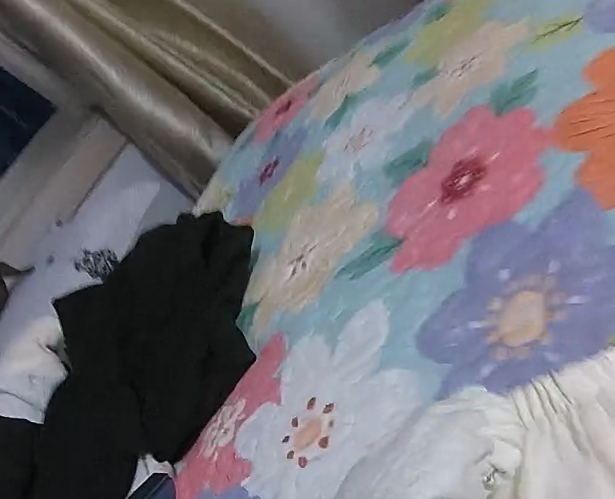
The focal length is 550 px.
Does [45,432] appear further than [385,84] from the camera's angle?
No

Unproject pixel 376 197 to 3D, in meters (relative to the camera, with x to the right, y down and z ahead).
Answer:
(0.063, -0.048, 0.504)

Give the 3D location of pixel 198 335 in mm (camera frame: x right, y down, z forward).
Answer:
(-99, 77, 495)

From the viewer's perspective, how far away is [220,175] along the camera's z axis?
39.57 inches

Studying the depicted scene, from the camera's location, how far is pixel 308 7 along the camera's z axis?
148.3cm

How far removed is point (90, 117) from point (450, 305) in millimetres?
1213

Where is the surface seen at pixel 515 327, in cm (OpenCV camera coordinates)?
(11.3, 3.8, 28.5)

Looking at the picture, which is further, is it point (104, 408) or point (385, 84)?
point (385, 84)

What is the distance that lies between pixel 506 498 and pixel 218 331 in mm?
351

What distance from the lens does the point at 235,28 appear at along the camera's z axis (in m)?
1.344

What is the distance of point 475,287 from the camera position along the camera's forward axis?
1.078 ft

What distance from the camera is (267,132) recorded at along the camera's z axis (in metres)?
0.937

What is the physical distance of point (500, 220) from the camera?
13.78 inches

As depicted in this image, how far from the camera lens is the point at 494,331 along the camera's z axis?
0.969 feet

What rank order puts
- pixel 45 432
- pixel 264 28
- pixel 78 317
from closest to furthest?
pixel 45 432 → pixel 78 317 → pixel 264 28

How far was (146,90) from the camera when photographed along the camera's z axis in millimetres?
1136

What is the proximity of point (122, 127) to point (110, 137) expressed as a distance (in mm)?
53

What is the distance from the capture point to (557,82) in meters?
0.392

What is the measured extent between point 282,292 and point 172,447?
17.7 centimetres

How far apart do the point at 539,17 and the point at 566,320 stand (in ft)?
1.163

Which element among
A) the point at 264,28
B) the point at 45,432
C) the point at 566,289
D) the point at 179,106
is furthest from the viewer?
the point at 264,28

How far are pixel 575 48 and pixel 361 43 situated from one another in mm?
518

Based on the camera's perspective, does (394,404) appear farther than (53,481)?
No
